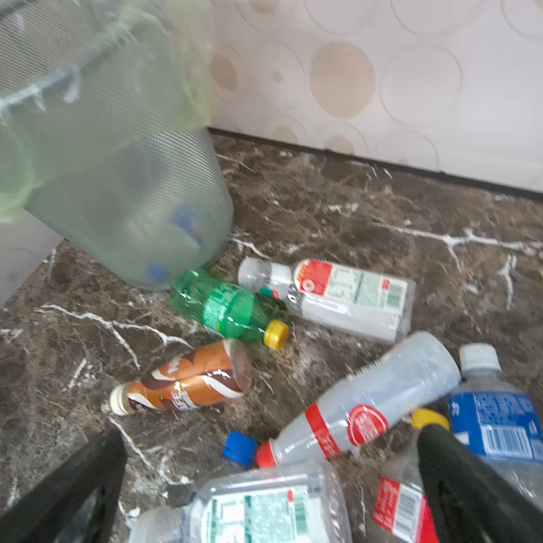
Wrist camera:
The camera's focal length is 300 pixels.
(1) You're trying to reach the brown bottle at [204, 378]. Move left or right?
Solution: left
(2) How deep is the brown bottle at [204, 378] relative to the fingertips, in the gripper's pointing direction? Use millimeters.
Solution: 167 mm
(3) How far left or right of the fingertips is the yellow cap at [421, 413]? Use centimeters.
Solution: 13.5 cm right
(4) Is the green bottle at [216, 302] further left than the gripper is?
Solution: yes
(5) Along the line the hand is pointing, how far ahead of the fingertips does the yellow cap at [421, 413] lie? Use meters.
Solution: 0.129 m
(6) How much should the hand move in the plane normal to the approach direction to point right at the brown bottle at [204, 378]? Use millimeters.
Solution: 69 mm left, then 142 mm down
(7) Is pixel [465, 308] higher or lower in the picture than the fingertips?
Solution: higher
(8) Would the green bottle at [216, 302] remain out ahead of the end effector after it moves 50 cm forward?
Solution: no
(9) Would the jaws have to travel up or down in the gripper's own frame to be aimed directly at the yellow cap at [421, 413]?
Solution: down
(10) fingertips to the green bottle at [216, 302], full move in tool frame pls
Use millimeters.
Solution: 65 mm left, then 101 mm down, then 236 mm forward
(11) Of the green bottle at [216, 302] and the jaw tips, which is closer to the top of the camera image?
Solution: the green bottle at [216, 302]
